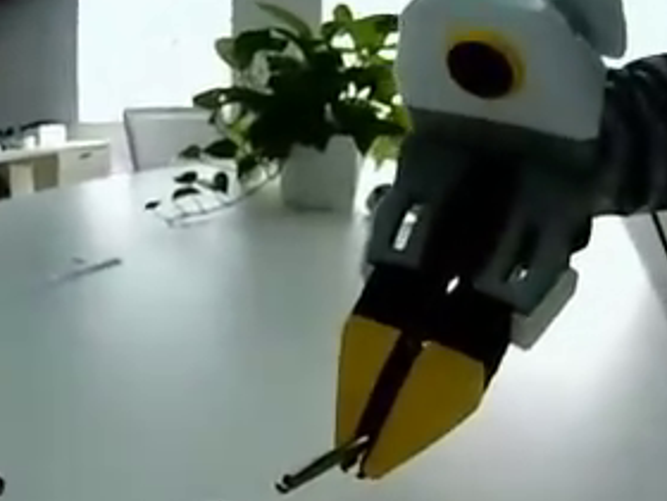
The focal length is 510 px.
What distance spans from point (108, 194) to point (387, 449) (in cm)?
93.1

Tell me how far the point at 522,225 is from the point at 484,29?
67 mm

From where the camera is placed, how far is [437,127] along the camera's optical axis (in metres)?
0.192

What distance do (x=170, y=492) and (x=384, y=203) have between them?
15.2cm

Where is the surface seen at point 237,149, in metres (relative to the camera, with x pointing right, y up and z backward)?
(-0.141, 0.158, -0.759)

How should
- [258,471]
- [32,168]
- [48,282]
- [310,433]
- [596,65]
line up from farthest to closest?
[32,168] > [48,282] > [310,433] > [258,471] > [596,65]

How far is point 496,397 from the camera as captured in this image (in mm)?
311

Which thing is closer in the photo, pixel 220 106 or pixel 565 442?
pixel 565 442

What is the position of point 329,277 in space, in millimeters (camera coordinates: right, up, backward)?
(-4, -27, -507)

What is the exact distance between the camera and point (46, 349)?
0.305 m

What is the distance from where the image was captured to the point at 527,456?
9.88 inches

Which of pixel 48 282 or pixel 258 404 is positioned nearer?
pixel 258 404

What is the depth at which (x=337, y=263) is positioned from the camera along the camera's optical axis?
55.8 cm

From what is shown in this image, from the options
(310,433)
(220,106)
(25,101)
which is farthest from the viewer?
(25,101)

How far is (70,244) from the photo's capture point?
1.865ft

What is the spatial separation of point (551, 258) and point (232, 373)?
8.27 inches

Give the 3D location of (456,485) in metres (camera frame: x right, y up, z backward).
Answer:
(0.064, -0.108, -0.222)

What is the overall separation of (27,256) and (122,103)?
12.060 feet

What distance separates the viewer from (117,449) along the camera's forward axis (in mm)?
215

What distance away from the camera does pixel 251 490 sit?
20.3 cm

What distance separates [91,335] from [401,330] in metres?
0.265

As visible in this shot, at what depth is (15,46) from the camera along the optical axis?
14.094 ft

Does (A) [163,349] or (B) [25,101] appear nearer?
(A) [163,349]
